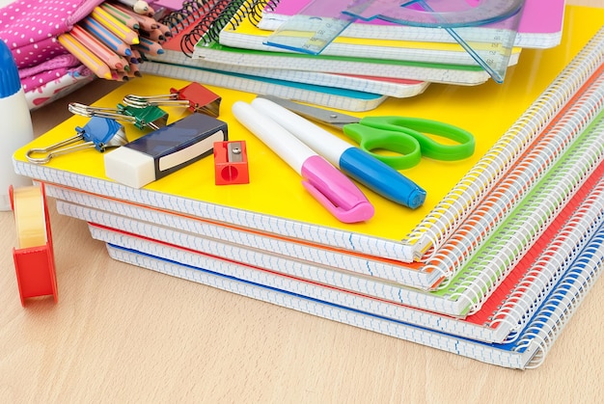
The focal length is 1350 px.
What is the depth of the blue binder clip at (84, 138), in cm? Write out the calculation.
Edges: (25, 153), (125, 132)
Actual size across the view ≈ 5.3 cm
Apparent size = √((125 − 25)² + (153 − 132)²) = 102 px
Depth = focal length × actual size / apparent size = 1350 × 5.3 / 102 = 70.1 cm
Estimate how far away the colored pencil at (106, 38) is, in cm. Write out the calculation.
Edges: (83, 19), (131, 56)
Actual size across the view ≈ 3.3 cm
Apparent size = √((131 − 83)² + (56 − 19)²) = 61 px
Depth = focal length × actual size / apparent size = 1350 × 3.3 / 61 = 73.0 cm
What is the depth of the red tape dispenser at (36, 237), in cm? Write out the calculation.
Edges: (26, 186), (38, 297)
Actual size across the view ≈ 5.5 cm
Apparent size = √((38 − 26)² + (297 − 186)²) = 112 px
Depth = focal length × actual size / apparent size = 1350 × 5.5 / 112 = 66.3 cm
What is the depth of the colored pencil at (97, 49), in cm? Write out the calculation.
Edges: (71, 29), (125, 70)
Actual size across the view ≈ 3.7 cm
Apparent size = √((125 − 71)² + (70 − 29)²) = 68 px
Depth = focal length × actual size / apparent size = 1350 × 3.7 / 68 = 73.5 cm
